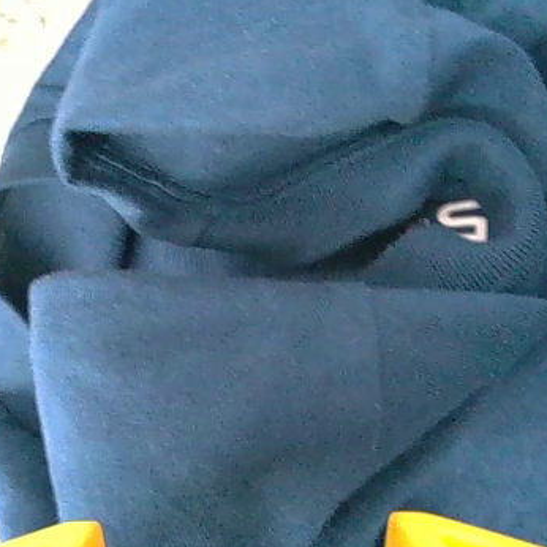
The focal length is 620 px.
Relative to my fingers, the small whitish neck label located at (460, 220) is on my right.
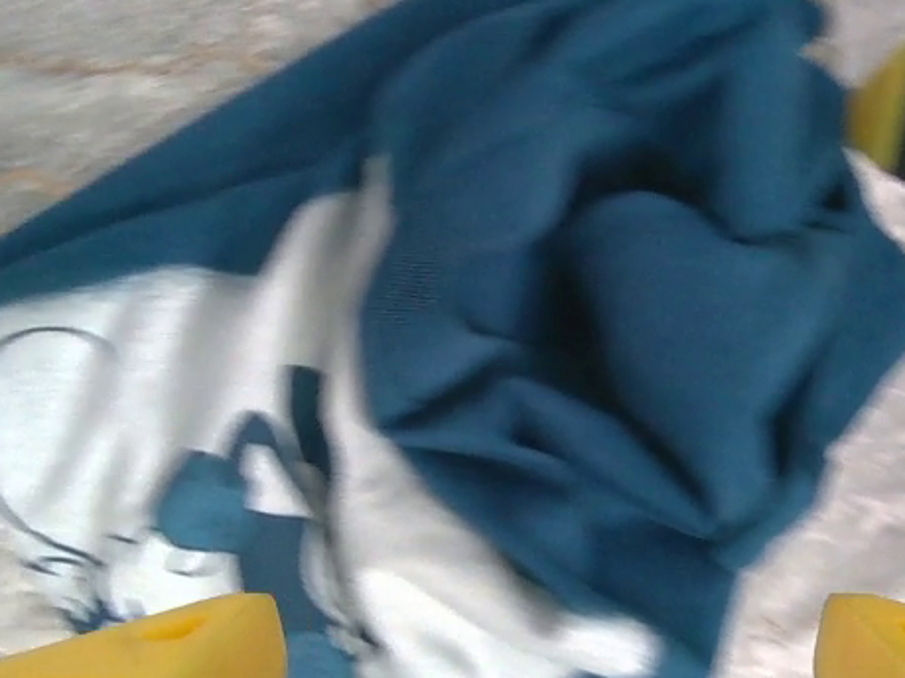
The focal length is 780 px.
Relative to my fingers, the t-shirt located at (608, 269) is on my right.
